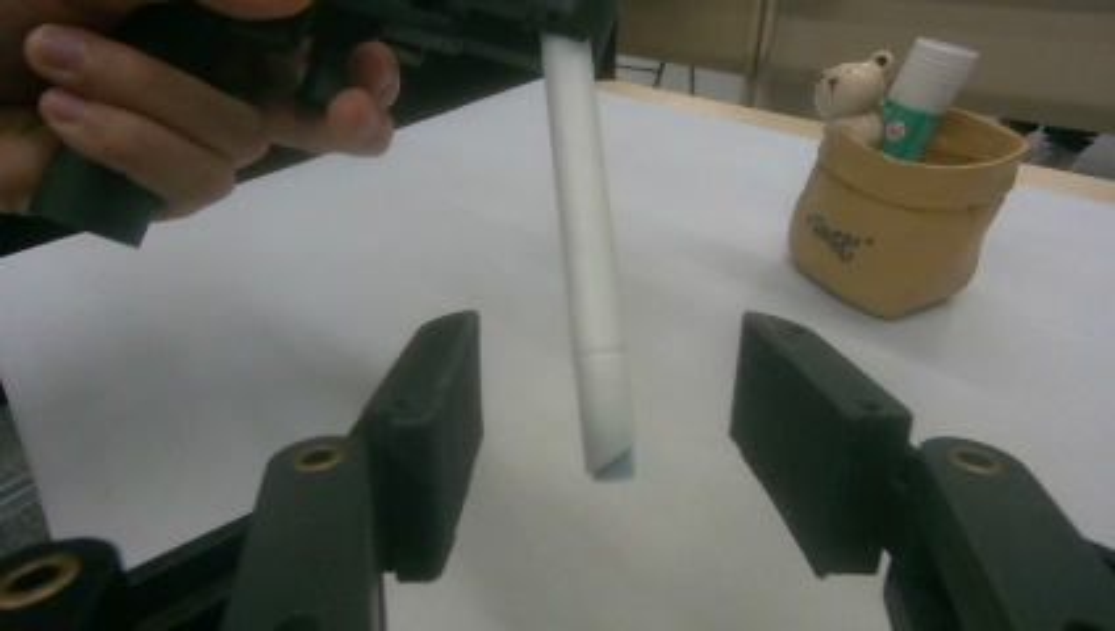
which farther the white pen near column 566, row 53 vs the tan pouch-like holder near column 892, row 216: the tan pouch-like holder
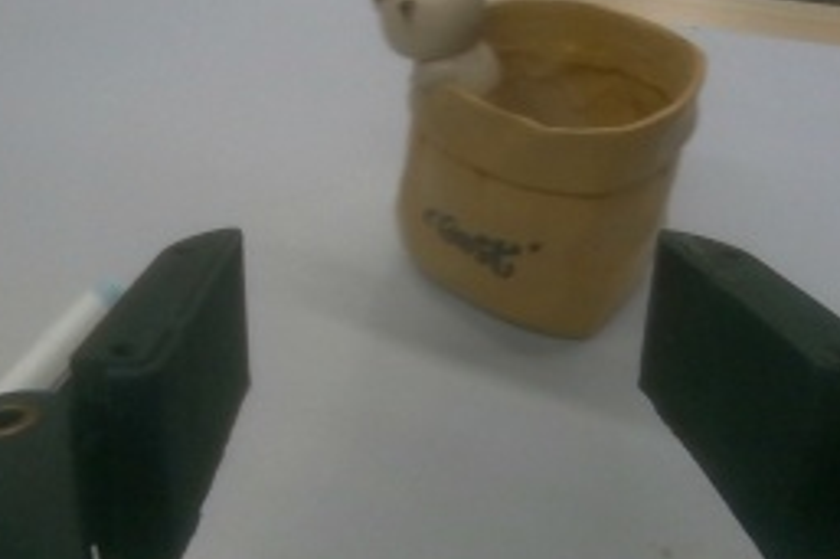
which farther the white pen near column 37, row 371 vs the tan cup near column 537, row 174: the white pen
